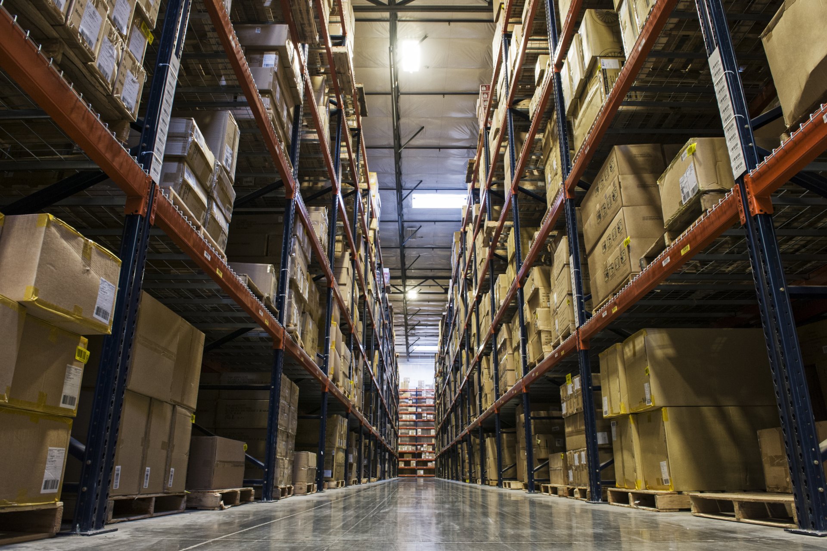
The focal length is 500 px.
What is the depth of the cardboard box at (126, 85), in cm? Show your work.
Edge pixels: (127, 49), (131, 120)
Real size ≈ 37.5 cm
Apparent size = √((131 − 127)² + (120 − 49)²) = 71 px
Distance from the camera = focal length × real size ÷ apparent size = 500 × 37.5 ÷ 71 = 264.1 cm
